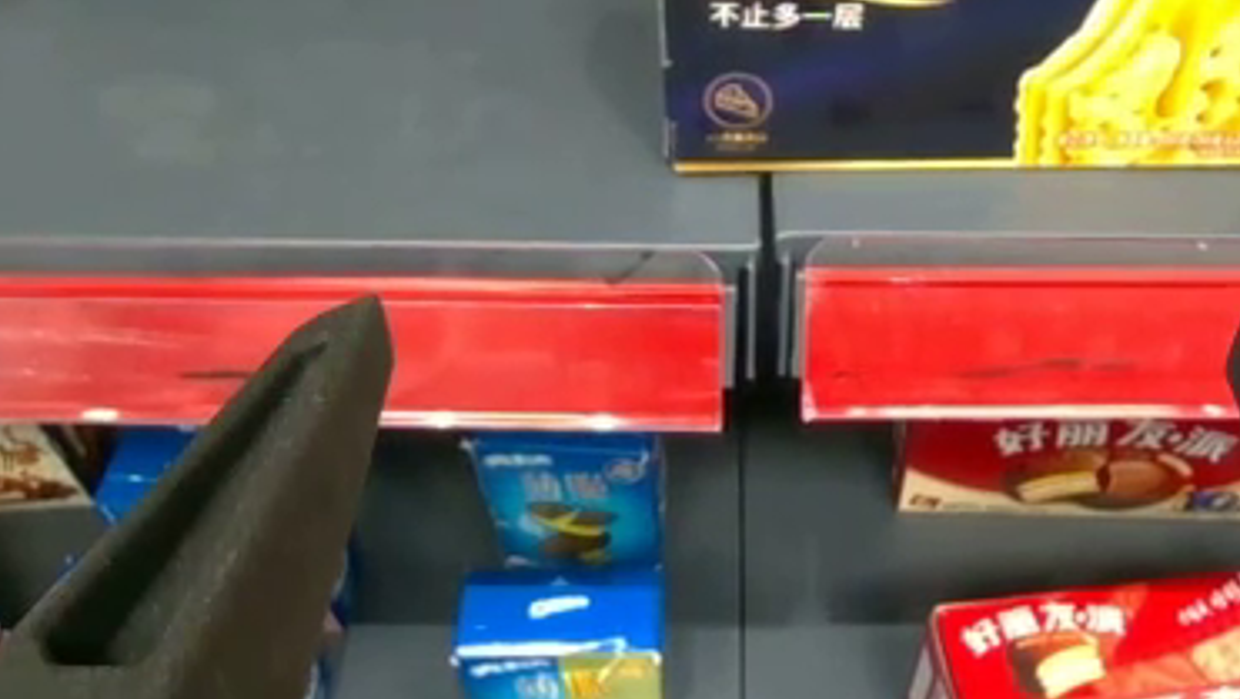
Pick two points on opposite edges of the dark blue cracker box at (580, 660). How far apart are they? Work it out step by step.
Real size: about 9.8 cm
Opposite edges: (452, 664), (660, 659)
Size in pixels = sqrt((660 - 452)^2 + (664 - 659)^2) = 208 px
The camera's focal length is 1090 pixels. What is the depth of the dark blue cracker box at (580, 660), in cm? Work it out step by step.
Distance = focal length * real size / size in pixels = 1090 * 9.8 / 208 = 51.4 cm
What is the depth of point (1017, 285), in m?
0.26
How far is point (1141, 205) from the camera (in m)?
0.28
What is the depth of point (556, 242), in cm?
27.0
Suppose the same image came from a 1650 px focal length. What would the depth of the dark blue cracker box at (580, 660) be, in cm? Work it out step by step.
Distance = focal length * real size / size in pixels = 1650 * 9.8 / 208 = 77.7 cm
